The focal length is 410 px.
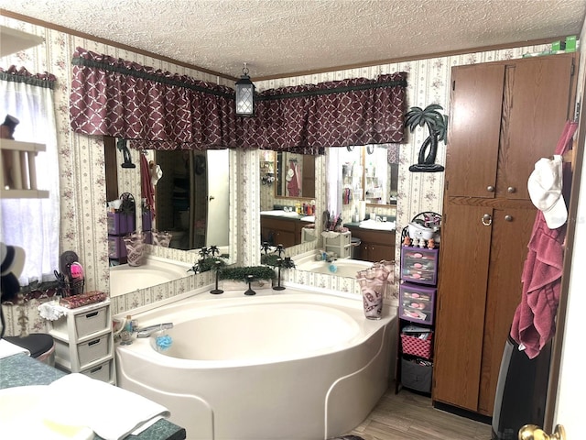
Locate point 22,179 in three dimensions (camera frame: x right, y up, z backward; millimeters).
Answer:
(-344, 52, -523)

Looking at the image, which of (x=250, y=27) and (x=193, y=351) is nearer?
(x=250, y=27)

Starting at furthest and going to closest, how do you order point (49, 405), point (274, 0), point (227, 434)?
point (227, 434) → point (274, 0) → point (49, 405)

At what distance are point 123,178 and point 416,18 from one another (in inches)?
80.6

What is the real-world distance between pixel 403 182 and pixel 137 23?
6.63ft

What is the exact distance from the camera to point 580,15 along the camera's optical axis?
2113mm

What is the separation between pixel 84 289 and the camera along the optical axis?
2.57 metres

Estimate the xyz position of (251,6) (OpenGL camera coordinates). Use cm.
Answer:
(-21, 105, -203)

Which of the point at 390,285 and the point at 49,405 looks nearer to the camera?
the point at 49,405

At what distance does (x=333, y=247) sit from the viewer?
3438 millimetres

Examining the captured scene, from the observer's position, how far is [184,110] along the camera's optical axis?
3.06 meters

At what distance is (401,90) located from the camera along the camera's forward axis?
2.95 metres

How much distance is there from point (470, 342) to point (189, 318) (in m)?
1.91

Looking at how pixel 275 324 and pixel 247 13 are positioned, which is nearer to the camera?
pixel 247 13

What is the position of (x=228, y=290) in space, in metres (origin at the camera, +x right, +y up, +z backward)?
(-0.56, -0.61, -3.56)

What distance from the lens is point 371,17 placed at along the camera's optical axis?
219 centimetres

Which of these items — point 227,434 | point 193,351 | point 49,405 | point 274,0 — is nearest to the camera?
point 49,405

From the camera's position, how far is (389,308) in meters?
3.13

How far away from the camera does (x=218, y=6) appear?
2035mm

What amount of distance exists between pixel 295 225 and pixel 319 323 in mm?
886

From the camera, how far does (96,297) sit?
2.38 meters

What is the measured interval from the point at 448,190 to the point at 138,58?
2.24 meters

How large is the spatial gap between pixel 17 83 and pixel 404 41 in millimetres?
2225
